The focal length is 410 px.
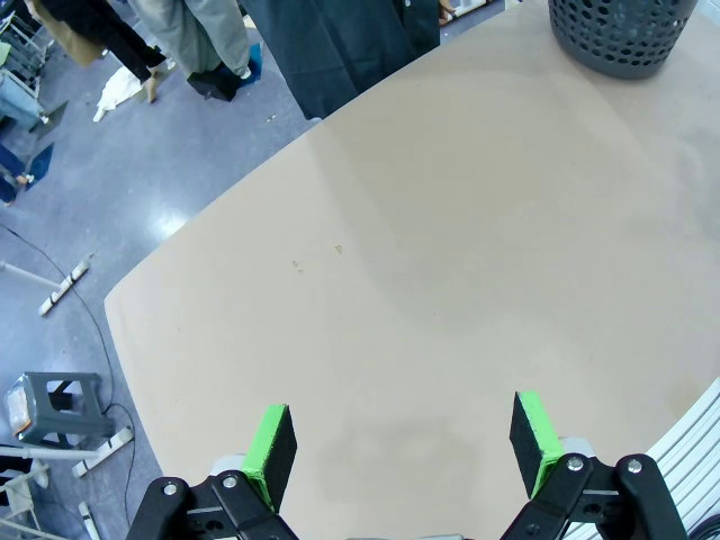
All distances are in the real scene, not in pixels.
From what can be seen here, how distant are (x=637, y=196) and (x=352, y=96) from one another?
17.55 inches

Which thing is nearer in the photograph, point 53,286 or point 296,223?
point 296,223

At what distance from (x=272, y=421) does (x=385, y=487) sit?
0.33m

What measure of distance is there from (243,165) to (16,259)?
1.89 meters

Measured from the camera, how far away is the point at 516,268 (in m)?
0.42

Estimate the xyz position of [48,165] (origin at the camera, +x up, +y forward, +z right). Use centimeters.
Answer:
(76.9, 219.5, -218.5)

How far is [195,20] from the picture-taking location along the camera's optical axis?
1550mm

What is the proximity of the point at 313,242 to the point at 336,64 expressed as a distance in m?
0.29

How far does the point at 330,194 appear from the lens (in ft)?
1.65

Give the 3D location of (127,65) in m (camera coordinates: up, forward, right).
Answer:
(1.175, 1.807, -1.299)

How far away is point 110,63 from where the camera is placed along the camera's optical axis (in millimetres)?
2357

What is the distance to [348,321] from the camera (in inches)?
17.71

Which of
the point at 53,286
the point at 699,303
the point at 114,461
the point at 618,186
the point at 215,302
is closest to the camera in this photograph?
the point at 699,303

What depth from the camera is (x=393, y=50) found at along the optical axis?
0.54 metres

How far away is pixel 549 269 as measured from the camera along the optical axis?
1.334 ft

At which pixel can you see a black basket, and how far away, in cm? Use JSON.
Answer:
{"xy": [621, 38], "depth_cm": 36.9}

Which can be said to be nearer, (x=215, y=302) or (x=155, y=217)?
(x=215, y=302)

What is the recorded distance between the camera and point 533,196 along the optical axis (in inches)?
17.07
